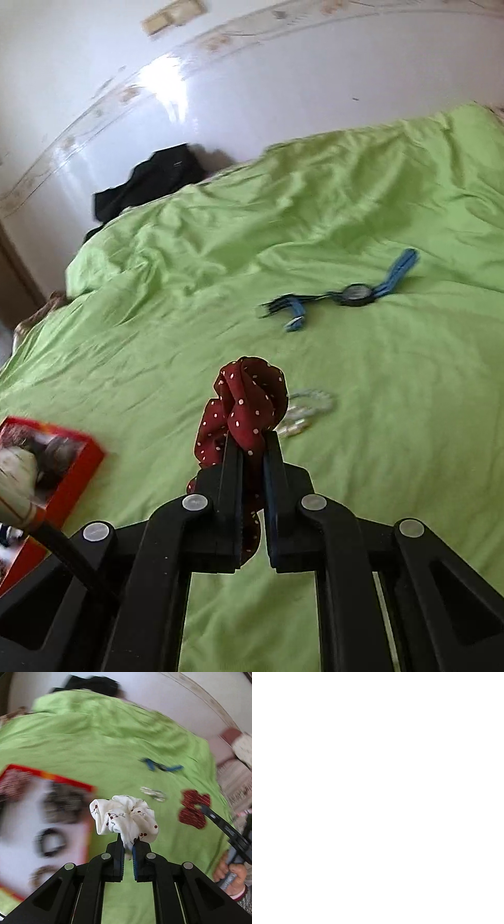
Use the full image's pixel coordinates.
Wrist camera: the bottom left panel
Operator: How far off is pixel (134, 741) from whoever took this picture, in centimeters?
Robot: 49.7 cm
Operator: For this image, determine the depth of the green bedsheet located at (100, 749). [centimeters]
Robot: 40.4 cm
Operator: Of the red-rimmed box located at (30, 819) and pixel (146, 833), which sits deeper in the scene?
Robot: The red-rimmed box located at (30, 819)
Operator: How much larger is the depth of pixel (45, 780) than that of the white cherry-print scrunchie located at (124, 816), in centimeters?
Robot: 13.8 cm
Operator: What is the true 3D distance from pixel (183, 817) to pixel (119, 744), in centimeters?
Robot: 38.1 cm
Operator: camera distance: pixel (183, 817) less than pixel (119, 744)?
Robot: Yes
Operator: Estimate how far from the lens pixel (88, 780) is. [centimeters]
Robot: 30.4 cm
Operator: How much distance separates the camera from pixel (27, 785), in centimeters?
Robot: 21.1 cm
